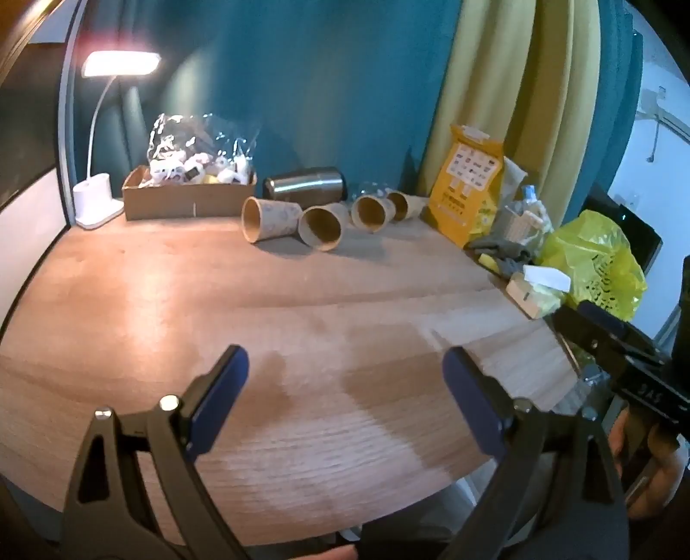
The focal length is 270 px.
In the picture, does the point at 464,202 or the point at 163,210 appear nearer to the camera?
the point at 163,210

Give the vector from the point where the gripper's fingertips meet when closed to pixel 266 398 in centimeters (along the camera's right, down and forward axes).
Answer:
(-6.9, 6.9, 7.8)

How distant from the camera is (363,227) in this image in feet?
1.692

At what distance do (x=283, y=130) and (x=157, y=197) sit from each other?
28.9 centimetres

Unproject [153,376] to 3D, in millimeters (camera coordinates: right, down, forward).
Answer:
(-176, 89, 185)

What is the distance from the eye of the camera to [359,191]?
581 millimetres

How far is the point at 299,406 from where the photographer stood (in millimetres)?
211

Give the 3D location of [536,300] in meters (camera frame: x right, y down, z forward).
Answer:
(0.342, 0.035, 0.381)

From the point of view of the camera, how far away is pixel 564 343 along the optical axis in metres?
0.361

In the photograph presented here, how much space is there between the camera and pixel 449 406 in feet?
0.784

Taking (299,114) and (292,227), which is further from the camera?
(299,114)

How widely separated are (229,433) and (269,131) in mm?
531

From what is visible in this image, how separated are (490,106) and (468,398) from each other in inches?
29.76

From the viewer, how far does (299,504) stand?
14.1 cm

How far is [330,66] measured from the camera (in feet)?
1.337

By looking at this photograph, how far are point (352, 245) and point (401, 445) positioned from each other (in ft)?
1.086

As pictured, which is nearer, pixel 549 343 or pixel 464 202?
pixel 549 343

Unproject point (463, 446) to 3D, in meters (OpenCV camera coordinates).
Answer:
(0.116, 0.163, 0.203)

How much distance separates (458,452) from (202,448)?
0.231 metres

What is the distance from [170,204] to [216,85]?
0.244 meters

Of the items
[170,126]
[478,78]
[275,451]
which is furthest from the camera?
[478,78]

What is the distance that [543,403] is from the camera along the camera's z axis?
0.825ft

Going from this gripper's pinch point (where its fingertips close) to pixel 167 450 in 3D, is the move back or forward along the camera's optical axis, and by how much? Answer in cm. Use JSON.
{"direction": "back", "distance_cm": 8.2}

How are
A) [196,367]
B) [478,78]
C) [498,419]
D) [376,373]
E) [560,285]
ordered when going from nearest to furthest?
[498,419]
[196,367]
[376,373]
[560,285]
[478,78]

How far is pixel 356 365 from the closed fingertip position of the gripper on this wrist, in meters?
0.142

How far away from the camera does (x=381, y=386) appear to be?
247 mm

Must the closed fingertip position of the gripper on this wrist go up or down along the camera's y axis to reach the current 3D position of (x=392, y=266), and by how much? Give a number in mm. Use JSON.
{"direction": "up", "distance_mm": 58}
